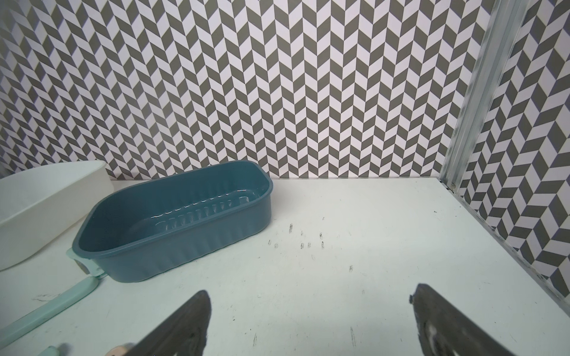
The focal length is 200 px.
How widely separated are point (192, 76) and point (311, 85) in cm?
24.7

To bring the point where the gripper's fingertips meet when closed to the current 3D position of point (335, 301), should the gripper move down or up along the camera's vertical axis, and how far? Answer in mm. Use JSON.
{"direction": "down", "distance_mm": 72}

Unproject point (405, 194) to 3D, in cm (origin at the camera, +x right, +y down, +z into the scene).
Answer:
(22.6, 2.1, 39.8)

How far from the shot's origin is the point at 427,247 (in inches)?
11.23

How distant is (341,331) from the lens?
0.197 meters

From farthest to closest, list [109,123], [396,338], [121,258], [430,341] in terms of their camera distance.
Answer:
[109,123] → [121,258] → [396,338] → [430,341]

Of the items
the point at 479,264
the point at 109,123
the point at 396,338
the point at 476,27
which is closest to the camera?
the point at 396,338

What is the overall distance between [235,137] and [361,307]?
39.3cm

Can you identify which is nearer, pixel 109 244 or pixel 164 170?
pixel 109 244

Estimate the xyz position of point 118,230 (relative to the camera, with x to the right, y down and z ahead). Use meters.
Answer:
(-0.282, 0.072, 0.322)

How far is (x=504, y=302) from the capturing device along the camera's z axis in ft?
0.716

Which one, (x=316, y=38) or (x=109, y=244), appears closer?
(x=109, y=244)

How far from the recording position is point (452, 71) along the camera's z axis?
384mm

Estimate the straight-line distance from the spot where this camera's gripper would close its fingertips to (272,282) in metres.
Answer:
0.166

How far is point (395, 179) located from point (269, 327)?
377 millimetres

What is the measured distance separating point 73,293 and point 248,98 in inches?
15.22

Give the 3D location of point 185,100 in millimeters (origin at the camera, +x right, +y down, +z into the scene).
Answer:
(-233, -169, 434)

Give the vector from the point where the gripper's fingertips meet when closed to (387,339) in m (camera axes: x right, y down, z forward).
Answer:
(0.086, 0.089, 0.096)

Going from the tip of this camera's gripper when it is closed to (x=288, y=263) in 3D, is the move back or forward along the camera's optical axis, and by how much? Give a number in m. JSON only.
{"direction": "forward", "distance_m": 0.174}

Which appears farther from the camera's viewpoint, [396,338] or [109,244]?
[109,244]

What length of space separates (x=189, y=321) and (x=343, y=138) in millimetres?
430

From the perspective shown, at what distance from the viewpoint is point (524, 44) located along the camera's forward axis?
1.014ft

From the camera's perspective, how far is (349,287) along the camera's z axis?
23.7 centimetres

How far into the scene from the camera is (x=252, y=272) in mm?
259

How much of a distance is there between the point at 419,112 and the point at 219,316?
0.487m

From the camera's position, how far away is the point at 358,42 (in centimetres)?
37.2

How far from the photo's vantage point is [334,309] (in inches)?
8.47
